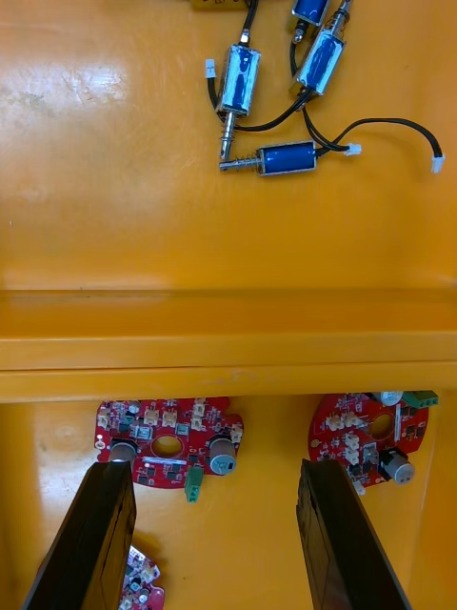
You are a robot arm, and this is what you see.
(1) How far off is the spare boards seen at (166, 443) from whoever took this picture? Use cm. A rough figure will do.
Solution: roughly 24 cm
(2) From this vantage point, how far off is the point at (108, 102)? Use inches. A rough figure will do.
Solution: roughly 8 in
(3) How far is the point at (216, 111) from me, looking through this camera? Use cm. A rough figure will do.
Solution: roughly 20 cm
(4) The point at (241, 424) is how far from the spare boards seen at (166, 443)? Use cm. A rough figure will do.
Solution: roughly 5 cm
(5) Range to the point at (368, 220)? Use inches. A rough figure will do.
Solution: roughly 9 in
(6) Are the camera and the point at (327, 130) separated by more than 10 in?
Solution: no
